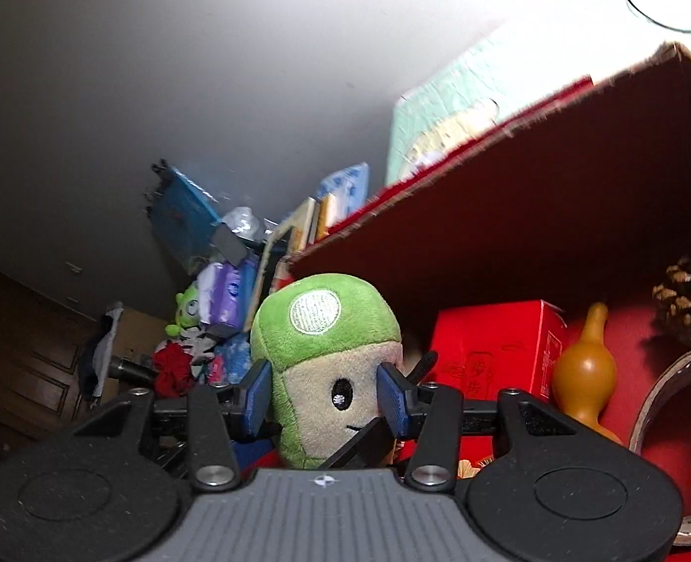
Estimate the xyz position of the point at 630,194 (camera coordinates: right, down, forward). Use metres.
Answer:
(0.151, -0.045, 0.148)

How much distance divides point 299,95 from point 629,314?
56.9 centimetres

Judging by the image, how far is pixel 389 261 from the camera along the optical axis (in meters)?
0.243

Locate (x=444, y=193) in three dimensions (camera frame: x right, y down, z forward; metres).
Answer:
(0.053, -0.046, 0.187)

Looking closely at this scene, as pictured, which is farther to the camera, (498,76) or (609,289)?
(498,76)

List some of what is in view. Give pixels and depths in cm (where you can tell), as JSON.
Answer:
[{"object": "small red carton", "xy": [494, 358], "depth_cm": 19.8}, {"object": "orange gourd", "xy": [583, 373], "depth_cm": 15.8}, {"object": "tape roll", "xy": [672, 432]}]

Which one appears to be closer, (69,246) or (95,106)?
(95,106)

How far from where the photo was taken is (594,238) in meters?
0.184

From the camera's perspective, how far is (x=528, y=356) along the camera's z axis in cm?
18.0

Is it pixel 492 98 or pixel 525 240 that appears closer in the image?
pixel 525 240

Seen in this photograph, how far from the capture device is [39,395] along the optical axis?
5.280 ft

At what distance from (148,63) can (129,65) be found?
0.046 metres

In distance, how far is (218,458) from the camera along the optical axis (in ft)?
0.199

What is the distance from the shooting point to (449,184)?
181mm

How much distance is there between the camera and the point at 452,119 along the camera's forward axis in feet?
1.347

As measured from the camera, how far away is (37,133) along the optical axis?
2.100ft

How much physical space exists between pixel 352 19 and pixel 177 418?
21.39 inches

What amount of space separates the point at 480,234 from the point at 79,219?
1233mm
